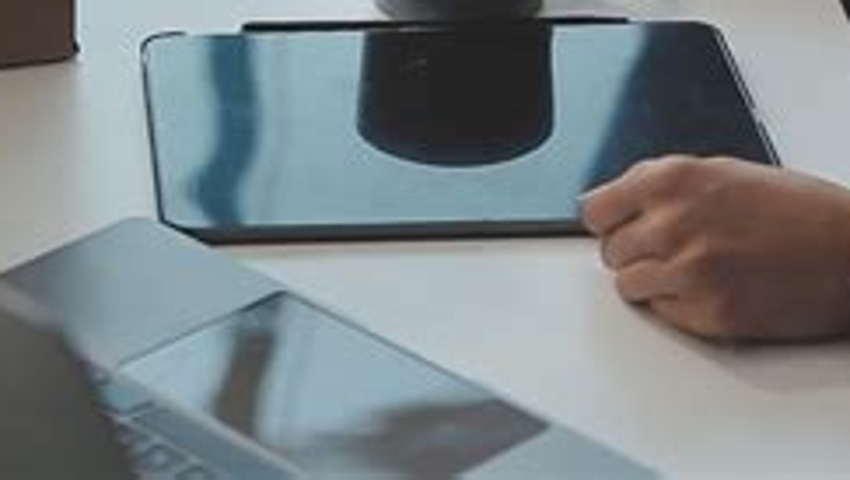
Prompt: Give an estimate of the overall length of the tablet.
A. 0.39m
B. 0.63m
C. 0.24m
Response: C.

Prompt: Depth reading at the tablet?
A. 1.15m
B. 1.75m
Response: B.

